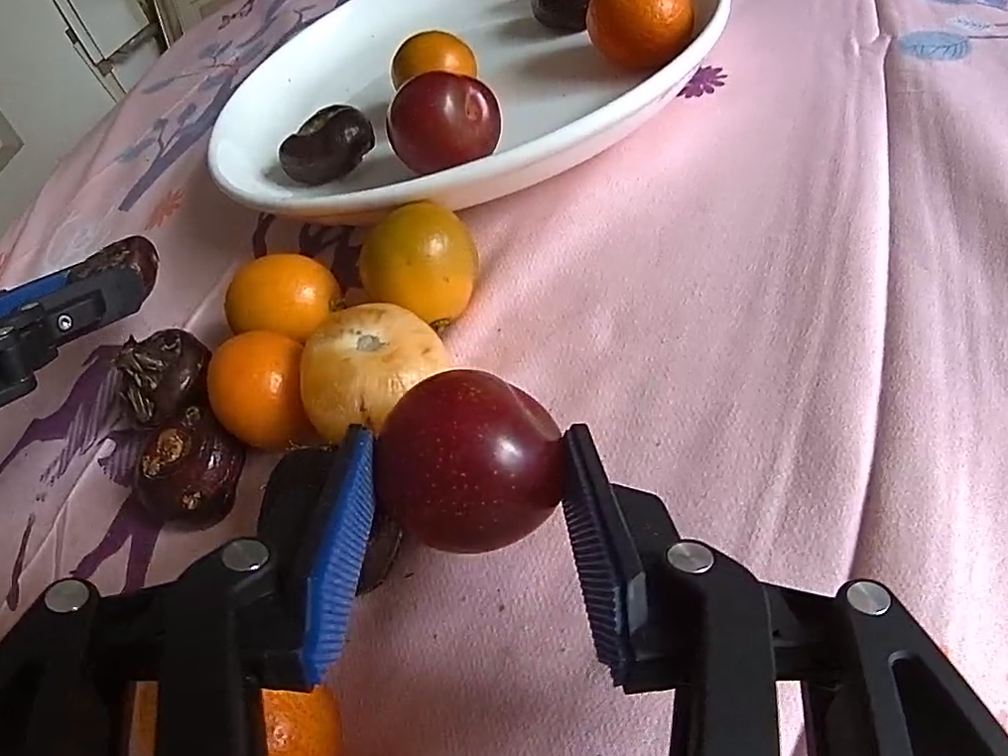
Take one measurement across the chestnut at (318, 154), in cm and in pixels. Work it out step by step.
Physical size ≈ 4.2 cm
Edge pixels: (290, 179), (364, 114)
Size in the image = √((364 - 290)² + (179 - 114)²) = 98 px
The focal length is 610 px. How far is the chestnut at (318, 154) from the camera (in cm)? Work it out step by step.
Depth = focal length · physical size / size in the image = 610 · 4.2 / 98 = 26.1 cm
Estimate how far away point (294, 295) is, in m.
0.189
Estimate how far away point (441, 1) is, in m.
0.355
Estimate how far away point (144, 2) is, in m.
1.349
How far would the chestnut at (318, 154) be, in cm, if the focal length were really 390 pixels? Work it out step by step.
Depth = focal length · physical size / size in the image = 390 · 4.2 / 98 = 16.7 cm
